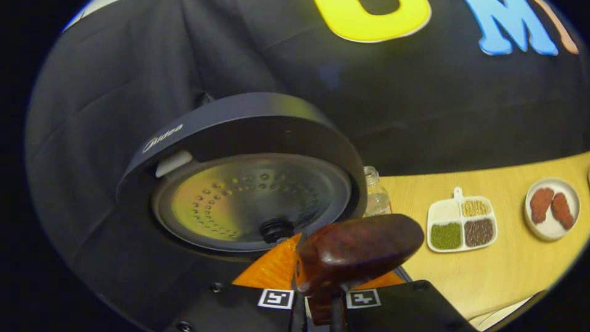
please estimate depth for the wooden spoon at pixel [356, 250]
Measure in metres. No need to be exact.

0.06 m

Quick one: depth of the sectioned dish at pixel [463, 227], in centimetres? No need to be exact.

28 cm

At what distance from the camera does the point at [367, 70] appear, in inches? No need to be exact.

17 in

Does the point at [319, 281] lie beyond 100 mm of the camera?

no

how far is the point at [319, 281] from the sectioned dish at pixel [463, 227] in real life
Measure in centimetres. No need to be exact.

41 cm

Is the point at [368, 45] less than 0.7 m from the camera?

yes

